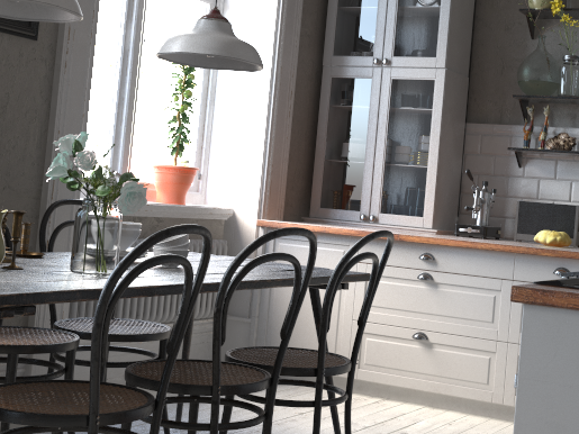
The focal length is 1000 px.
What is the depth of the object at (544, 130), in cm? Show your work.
Opposite edges: (546, 105), (541, 149)
Physical size ~ 25.3 cm
Size in the image = sqrt((546 - 541)**2 + (149 - 105)**2) = 44 px
Distance from the camera = focal length * physical size / size in the image = 1000 * 25.3 / 44 = 575.0 cm
